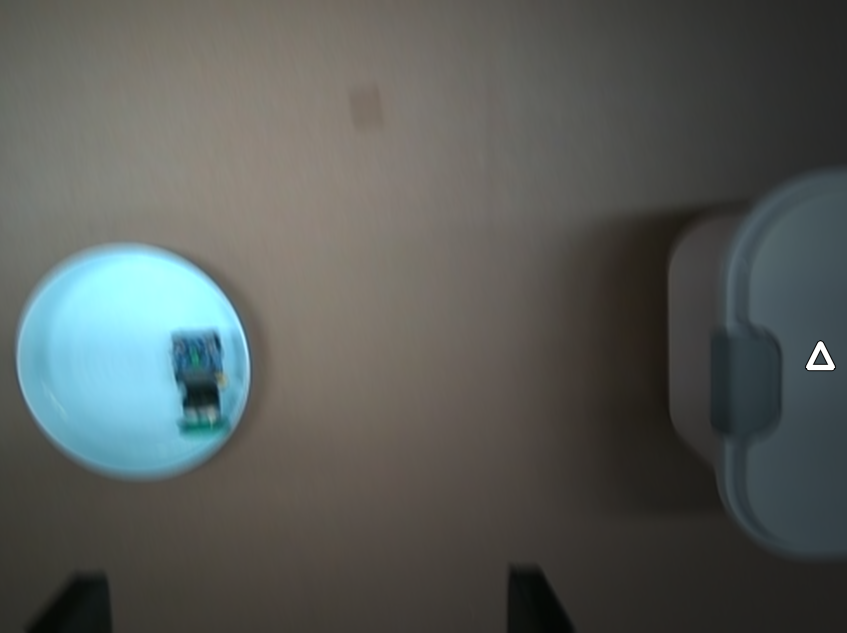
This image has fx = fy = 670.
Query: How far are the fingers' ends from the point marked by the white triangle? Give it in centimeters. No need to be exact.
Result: 36 centimeters.
